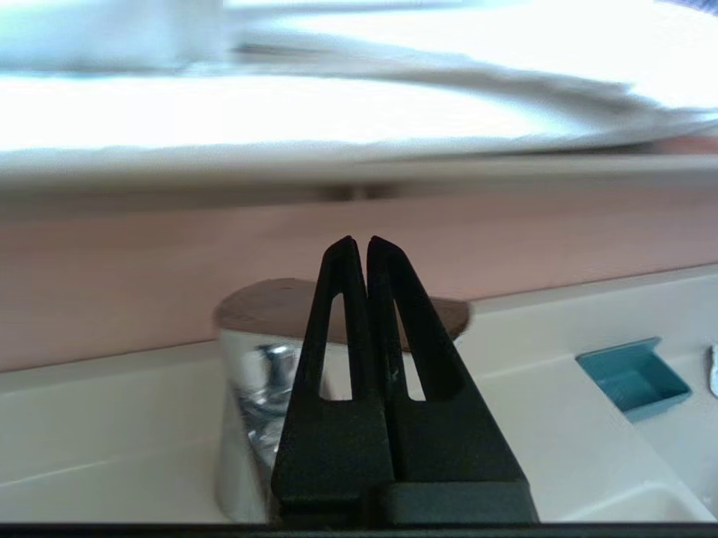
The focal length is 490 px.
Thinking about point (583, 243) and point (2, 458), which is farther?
point (583, 243)

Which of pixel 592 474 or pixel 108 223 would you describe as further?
pixel 592 474

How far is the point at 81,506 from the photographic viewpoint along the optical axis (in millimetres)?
280

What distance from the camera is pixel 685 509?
14.10 inches

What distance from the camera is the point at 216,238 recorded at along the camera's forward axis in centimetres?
27.3

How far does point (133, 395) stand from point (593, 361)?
40.9 cm

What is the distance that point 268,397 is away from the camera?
0.697 ft

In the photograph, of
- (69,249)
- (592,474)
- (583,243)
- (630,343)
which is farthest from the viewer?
(630,343)

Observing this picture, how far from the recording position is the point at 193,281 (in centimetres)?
28.3

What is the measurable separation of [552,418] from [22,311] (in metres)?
0.384

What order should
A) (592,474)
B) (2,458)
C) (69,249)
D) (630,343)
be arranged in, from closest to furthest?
(69,249) → (2,458) → (592,474) → (630,343)

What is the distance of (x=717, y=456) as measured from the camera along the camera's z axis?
47.3cm

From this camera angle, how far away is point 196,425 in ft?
1.058

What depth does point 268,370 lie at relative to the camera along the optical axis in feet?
0.673

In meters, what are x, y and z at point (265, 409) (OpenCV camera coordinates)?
(-0.043, 0.064, 0.214)

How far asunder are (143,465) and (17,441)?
3.06 inches

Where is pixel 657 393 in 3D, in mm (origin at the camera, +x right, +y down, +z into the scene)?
(297, 125, 500)

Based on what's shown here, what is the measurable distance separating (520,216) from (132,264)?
26.7cm

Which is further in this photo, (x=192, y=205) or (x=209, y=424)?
(x=209, y=424)

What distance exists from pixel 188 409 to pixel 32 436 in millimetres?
94

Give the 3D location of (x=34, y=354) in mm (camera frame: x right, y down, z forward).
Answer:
(-191, 51, 266)

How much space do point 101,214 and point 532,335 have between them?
0.345 metres

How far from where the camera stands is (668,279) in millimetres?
458
